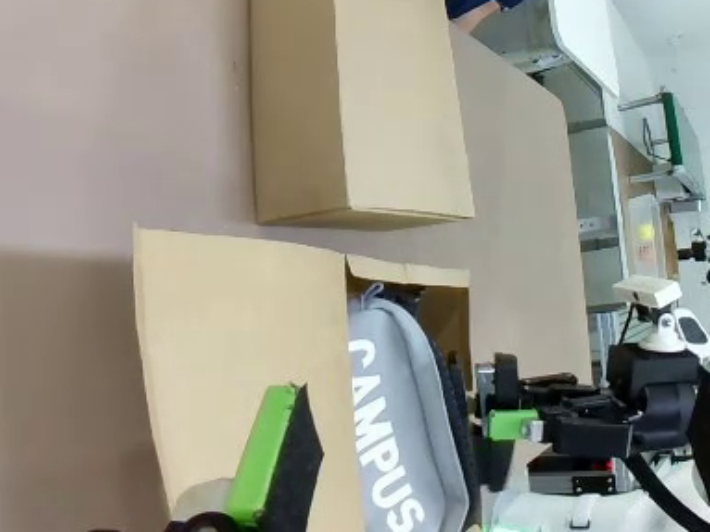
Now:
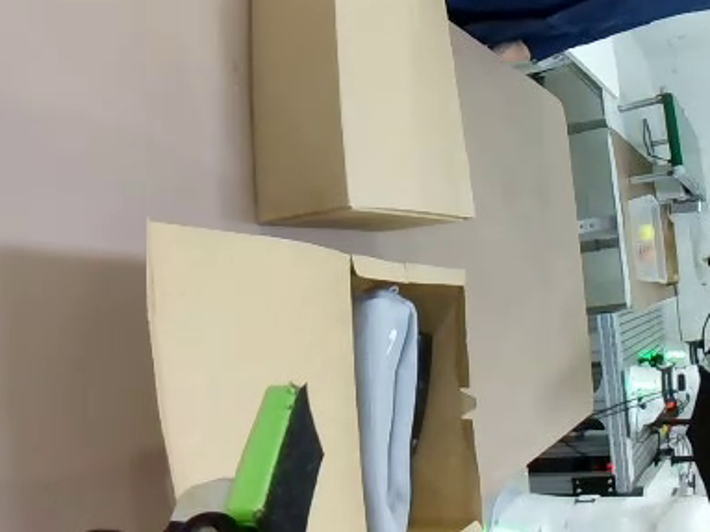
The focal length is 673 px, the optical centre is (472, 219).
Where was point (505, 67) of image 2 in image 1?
[505, 66]
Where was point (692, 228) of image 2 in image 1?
[692, 228]
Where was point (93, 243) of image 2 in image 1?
[92, 244]
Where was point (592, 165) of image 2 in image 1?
[591, 165]
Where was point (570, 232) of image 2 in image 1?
[570, 232]
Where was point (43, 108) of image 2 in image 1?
[42, 108]
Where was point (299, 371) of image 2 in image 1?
[298, 372]
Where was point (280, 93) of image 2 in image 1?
[280, 93]
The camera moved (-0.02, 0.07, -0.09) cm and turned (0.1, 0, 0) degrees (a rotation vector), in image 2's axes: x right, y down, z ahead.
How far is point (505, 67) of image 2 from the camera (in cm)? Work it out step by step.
In image 1: (505, 66)
Lens distortion: small
Without the rotation = (505, 66) rotated by (-0.1, 0, 0) degrees = (505, 67)
Shift in x = 505 − 505 = 0 px, too small to triangulate
Depth by eye ≈ 100.1 cm
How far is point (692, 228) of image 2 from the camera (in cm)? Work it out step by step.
In image 1: (692, 228)
Lens distortion: too large to triangulate
Depth by eye ≈ 336.4 cm
